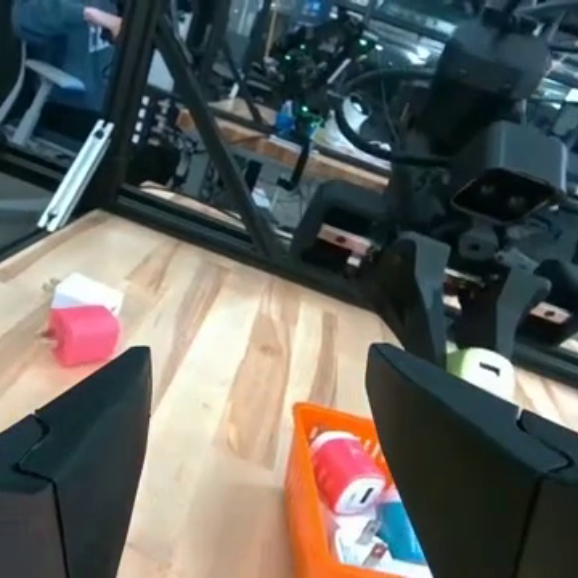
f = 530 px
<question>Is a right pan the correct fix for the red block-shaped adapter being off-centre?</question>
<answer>no</answer>
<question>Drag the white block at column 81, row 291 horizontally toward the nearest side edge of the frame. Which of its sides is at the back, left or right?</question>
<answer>right</answer>
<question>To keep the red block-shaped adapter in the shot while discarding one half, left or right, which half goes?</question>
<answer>right</answer>
